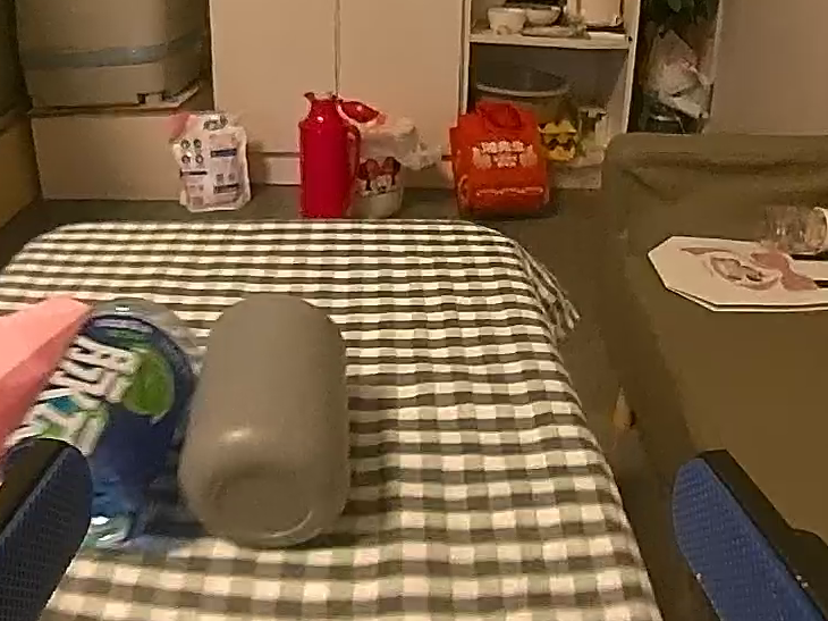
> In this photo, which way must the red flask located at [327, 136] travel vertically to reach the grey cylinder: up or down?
down
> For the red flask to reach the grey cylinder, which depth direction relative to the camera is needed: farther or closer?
closer
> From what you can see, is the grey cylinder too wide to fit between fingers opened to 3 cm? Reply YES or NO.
YES
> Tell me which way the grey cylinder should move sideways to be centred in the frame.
right
